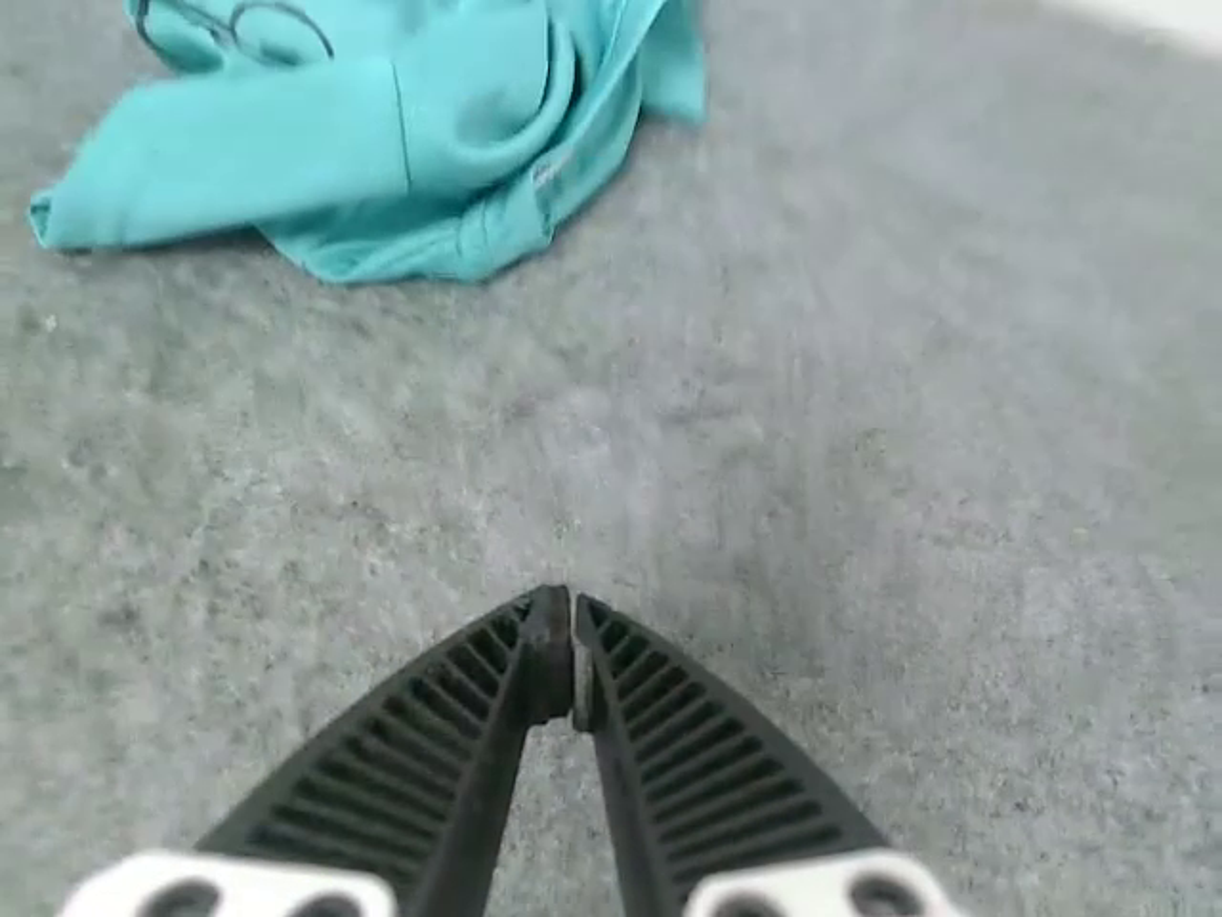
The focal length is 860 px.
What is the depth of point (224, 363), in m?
0.233
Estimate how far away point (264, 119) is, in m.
0.256
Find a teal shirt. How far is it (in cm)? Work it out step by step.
Pixel: (384, 134)
Edges: (83, 141), (629, 141)
Apparent span = 629 - 83 = 546 px
True span: about 16.2 cm
Distance = focal length * true span / apparent span = 860 * 16.2 / 546 = 25.5 cm
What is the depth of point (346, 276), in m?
0.247
